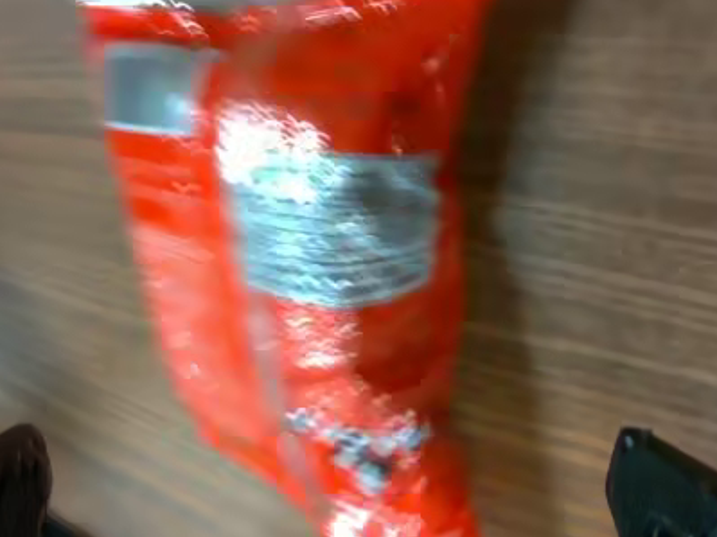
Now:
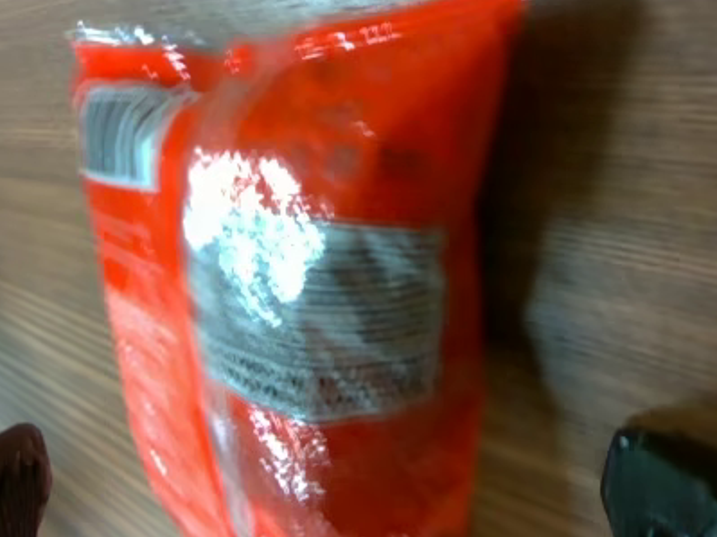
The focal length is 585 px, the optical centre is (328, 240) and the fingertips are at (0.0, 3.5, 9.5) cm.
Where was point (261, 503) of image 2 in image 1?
[295, 378]
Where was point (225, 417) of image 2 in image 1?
[261, 315]
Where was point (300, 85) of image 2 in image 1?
[315, 44]
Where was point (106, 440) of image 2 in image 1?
[117, 370]
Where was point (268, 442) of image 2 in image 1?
[302, 327]
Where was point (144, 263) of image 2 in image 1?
[178, 198]
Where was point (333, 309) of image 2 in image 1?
[355, 219]
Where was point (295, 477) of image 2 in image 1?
[327, 350]
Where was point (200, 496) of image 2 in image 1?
[229, 389]
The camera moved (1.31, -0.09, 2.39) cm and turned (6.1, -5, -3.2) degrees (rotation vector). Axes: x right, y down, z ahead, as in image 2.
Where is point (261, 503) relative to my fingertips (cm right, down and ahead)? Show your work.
Same point in image 1: (295, 378)
Lens distortion: small
Without the rotation = (295, 378) rotated by (-6.1, 5, 3.2) degrees = (336, 445)
Disparity in x = 336 − 261 = 75 px
Pixels from centre = 336 − 328 = 8 px
Depth = (focal length × move right − pixels from centre × move ahead) ÷ disparity = (585 × 1.31 − 8 × 2.39) ÷ 75 = (766.35 − 19.12) ÷ 75 = 747.23 ÷ 75 = 10.0 cm
Right of the camera = (x − centre x) × depth ÷ focal length = (261 − 328) × 10.0 ÷ 585 = -1.1 cm
Down from the camera = (y − centre y) × depth ÷ focal length = (503 − 240) × 10.0 ÷ 585 = 4.5 cm
From the fingertips = (right, down, depth) − fingertips = (-1.1, 4.5, 10.0) − (0.0, 3.5, 9.5) = (-1.1, 1.0, 0.5) cm
Between the fingers? maybe
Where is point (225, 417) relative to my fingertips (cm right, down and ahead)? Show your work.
Same point in image 1: (261, 315)
Lens distortion: small
Without the rotation = (261, 315) rotated by (-6.1, 5, 3.2) degrees = (306, 376)
Disparity in x = 306 − 225 = 81 px
Pixels from centre = 306 − 328 = -22 px
Depth = (focal length × move right − pixels from centre × move ahead) ÷ disparity = (585 × 1.31 − (-22) × 2.39) ÷ 81 = (766.35 − (-52.58)) ÷ 81 = 818.93 ÷ 81 = 10.1 cm
Right of the camera = (x − centre x) × depth ÷ focal length = (225 − 328) × 10.1 ÷ 585 = -1.8 cm
Down from the camera = (y − centre y) × depth ÷ focal length = (417 − 240) × 10.1 ÷ 585 = 3.1 cm
From the fingertips = (right, down, depth) − fingertips = (-1.8, 3.1, 10.1) − (0.0, 3.5, 9.5) = (-1.8, -0.4, 0.6) cm
Between the fingers? maybe
